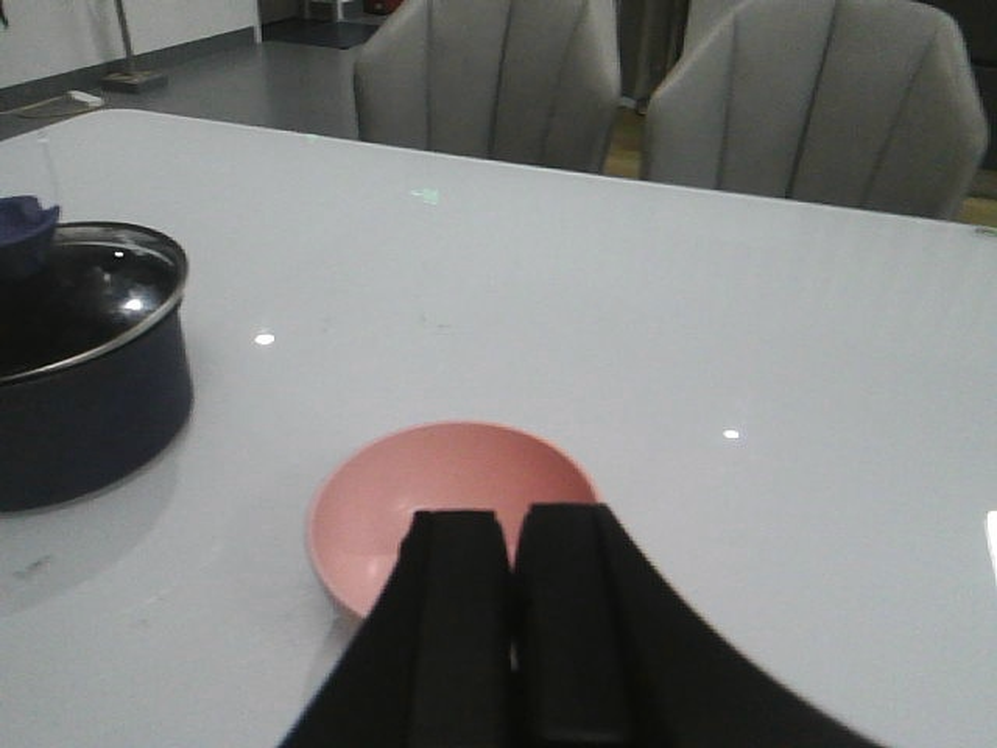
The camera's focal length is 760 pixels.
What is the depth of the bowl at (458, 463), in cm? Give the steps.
Actual size ≈ 13.4 cm
Edge pixels: (310, 550), (563, 454)
Apparent size = √((563 − 310)² + (550 − 454)²) = 271 px
Distance from the camera = focal length × actual size ÷ apparent size = 760 × 13.4 ÷ 271 = 37.6 cm
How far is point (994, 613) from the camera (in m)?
0.386
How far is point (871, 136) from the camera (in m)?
1.165
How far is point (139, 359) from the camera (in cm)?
41.3
